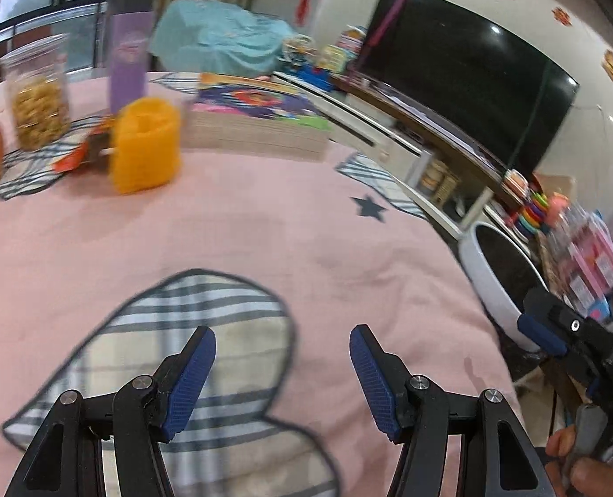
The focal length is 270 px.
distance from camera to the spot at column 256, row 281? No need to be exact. 18 centimeters
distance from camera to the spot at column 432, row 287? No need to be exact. 24 centimeters
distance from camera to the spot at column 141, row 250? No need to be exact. 17 centimeters
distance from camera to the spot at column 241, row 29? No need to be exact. 140 centimeters
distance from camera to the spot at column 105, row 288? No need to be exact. 14 centimeters
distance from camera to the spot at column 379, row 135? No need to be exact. 129 centimeters
